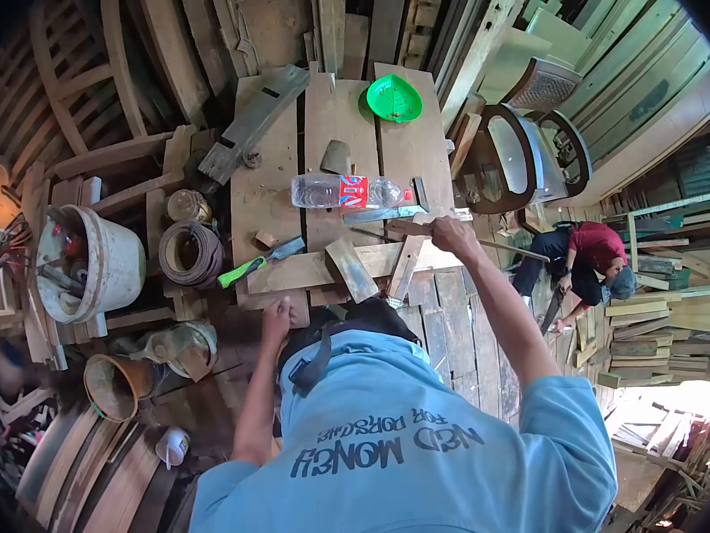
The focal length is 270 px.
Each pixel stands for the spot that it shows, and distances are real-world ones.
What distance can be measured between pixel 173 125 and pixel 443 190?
99.7 cm

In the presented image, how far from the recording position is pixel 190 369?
3.220ft

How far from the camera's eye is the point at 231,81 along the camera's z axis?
709mm

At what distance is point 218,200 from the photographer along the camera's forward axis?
75.9 cm

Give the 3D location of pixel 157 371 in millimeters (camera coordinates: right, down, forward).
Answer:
(-899, 470, 931)

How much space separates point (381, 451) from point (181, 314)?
86.0 centimetres

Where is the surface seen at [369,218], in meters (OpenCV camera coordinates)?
(0.039, -0.133, 0.741)

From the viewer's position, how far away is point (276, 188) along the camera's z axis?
0.72 meters

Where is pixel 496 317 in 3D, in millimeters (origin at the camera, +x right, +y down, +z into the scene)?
(231, 82, 399)

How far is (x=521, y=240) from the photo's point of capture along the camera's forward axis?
1589 mm

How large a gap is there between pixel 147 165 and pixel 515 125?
1.60 m

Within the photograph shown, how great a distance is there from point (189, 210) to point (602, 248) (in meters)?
2.00

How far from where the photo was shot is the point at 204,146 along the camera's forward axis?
0.76m

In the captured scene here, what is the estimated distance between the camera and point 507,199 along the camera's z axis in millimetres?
1208

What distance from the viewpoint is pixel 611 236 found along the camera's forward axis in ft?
3.47

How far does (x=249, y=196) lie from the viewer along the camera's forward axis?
0.69 metres

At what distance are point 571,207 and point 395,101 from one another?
1939mm

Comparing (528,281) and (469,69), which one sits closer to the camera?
(469,69)

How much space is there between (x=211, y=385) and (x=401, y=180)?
1.39 meters
